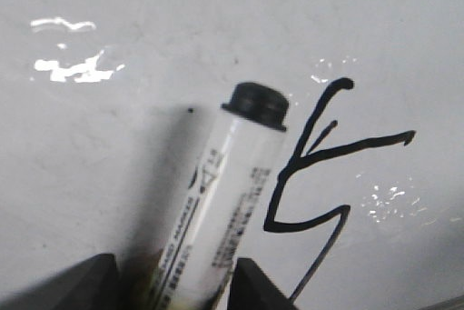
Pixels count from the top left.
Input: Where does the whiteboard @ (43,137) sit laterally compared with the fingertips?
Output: Left: 3.0 centimetres
